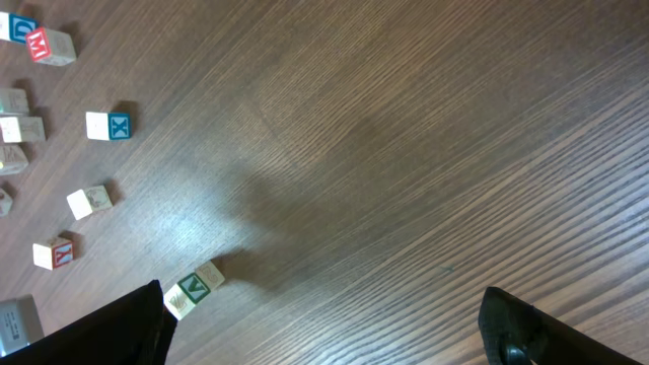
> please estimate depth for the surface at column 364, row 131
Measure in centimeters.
Approximately 31.1 centimeters.
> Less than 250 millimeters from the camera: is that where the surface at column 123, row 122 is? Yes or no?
No
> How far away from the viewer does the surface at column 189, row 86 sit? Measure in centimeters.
That's 35.5 centimeters.
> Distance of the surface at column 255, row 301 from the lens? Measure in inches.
Maybe 14.8 inches.
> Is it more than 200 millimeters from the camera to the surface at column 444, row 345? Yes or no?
Yes
